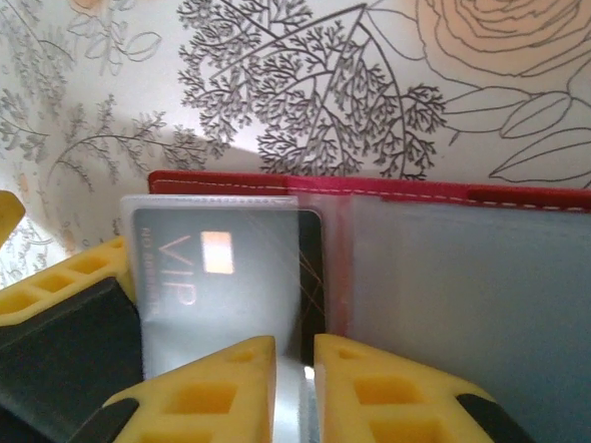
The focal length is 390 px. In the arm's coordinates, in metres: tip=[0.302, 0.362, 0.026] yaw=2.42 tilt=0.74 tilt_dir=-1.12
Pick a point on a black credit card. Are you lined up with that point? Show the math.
Black credit card: at (217, 274)
Spot straight below the gripper: (303, 346)
Error right in the image ≈ -0.022 m
Error up in the image ≈ 0.016 m
Image right, in the arm's axes = (cos(yaw), sin(yaw)) = (cos(2.42), sin(2.42)) = (-0.751, 0.661)
Image up, in the arm's axes = (-sin(yaw), cos(yaw)) = (-0.661, -0.751)
Move = error right × image right + error up × image up = -0.022 × (-0.751, 0.661) + 0.016 × (-0.661, -0.751) = (0.006, -0.027) m
New position = tip + move = (0.302, 0.362) + (0.006, -0.027) = (0.308, 0.335) m
Distance to move = √(0.006² + (-0.027)²) = 0.028 m
Lined up (within 0.02 m)? 0.028 ≥ 0.02, so no
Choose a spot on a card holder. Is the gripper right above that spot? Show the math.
Card holder: at (388, 190)
Spot straight below the gripper: (303, 346)
Error right in the image ≈ 0.017 m
Error up in the image ≈ 0.039 m
Image right, in the arm's axes = (cos(yaw), sin(yaw)) = (cos(2.42), sin(2.42)) = (-0.751, 0.661)
Image up, in the arm's axes = (-sin(yaw), cos(yaw)) = (-0.661, -0.751)
Move = error right × image right + error up × image up = 0.017 × (-0.751, 0.661) + 0.039 × (-0.661, -0.751) = (-0.039, -0.018) m
New position = tip + move = (0.302, 0.362) + (-0.039, -0.018) = (0.263, 0.344) m
Distance to move = √((-0.039)² + (-0.018)²) = 0.043 m
Lined up (within 0.02 m)? 0.043 ≥ 0.02, so no
